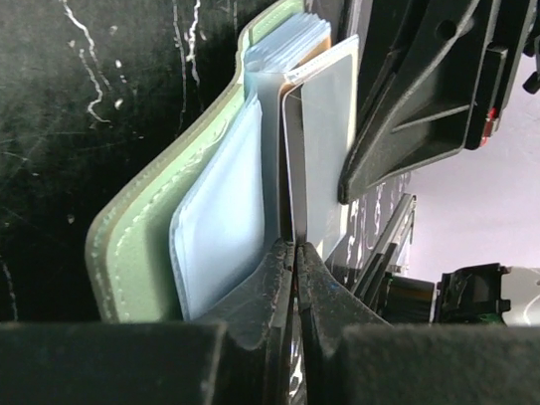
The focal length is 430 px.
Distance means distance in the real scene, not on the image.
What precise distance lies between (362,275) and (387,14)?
12.10 inches

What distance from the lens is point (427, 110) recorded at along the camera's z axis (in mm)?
193

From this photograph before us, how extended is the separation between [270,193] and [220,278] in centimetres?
3.3

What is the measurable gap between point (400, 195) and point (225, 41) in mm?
510

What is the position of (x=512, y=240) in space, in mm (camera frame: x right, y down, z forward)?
(409, 64, 693)

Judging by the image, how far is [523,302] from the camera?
1.365 ft

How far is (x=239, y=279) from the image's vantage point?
124 mm

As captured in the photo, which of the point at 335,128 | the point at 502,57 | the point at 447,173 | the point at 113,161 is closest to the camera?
the point at 113,161

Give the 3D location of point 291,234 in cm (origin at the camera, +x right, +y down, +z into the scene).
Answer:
(0.7, 1.0, 14.2)

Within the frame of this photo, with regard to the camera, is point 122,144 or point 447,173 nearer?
point 122,144

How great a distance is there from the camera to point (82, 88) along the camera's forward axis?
96mm

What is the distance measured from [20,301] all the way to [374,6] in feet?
0.579

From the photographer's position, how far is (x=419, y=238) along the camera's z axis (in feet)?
2.514

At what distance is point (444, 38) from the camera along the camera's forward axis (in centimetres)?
17.2

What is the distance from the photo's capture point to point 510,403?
2.9 cm

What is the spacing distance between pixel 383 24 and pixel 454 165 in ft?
1.870

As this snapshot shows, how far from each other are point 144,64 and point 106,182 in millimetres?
32

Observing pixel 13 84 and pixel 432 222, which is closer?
pixel 13 84

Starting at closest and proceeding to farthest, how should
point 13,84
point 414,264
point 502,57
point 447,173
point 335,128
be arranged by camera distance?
point 13,84
point 335,128
point 502,57
point 447,173
point 414,264

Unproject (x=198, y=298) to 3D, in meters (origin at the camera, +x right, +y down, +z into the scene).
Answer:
(-0.017, 0.023, 0.104)

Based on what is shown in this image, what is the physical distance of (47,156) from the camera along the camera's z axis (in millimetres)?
90

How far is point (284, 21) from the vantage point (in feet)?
0.526

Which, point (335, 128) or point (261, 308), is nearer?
point (261, 308)
